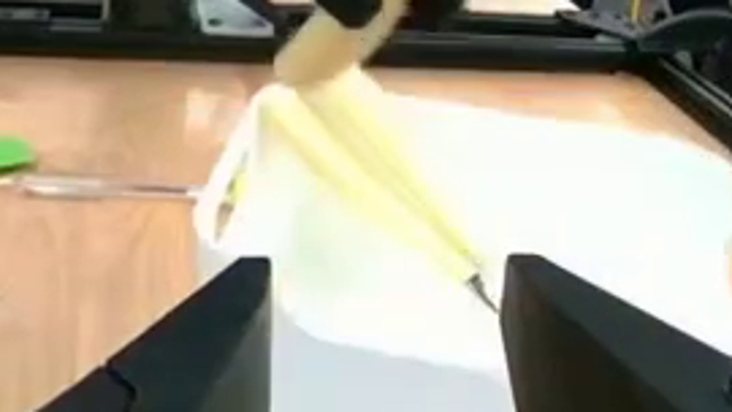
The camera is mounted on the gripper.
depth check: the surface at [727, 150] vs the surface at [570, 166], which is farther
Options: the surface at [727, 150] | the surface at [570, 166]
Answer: the surface at [727, 150]
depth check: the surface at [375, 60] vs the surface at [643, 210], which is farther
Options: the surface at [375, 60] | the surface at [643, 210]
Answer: the surface at [375, 60]
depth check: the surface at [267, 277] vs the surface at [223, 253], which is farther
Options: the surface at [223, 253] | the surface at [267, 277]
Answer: the surface at [223, 253]
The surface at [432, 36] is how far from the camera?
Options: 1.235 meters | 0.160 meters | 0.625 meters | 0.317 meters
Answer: 0.625 meters
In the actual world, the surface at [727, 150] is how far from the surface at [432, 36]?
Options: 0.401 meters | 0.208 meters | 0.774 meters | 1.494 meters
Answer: 0.208 meters
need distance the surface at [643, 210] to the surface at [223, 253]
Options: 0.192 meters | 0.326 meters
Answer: 0.192 meters
